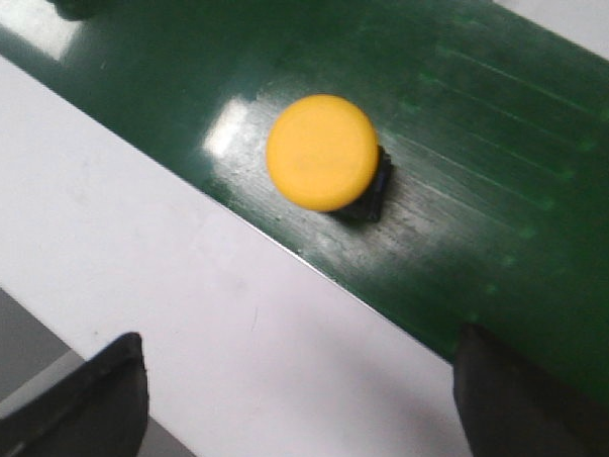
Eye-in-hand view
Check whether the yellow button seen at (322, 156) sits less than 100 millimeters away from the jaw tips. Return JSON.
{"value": true}
